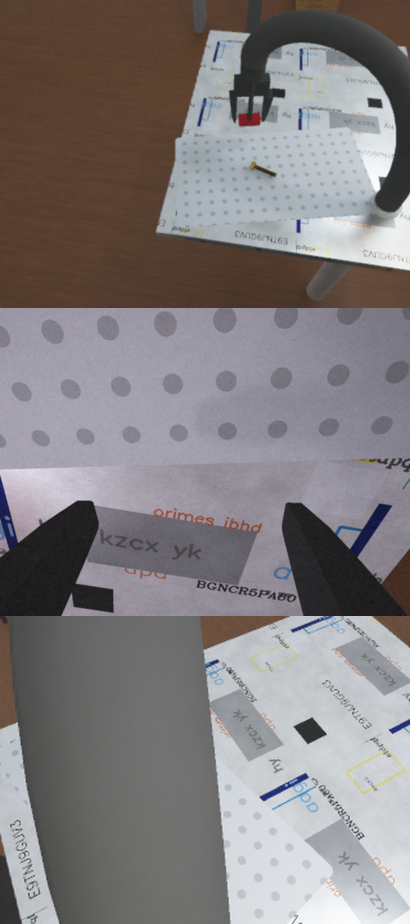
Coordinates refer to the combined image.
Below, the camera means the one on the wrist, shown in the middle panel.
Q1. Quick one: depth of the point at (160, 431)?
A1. Roughly 0.215 meters.

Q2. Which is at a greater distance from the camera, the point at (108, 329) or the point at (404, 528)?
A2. The point at (404, 528).

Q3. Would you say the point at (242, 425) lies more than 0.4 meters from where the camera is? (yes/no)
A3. No.

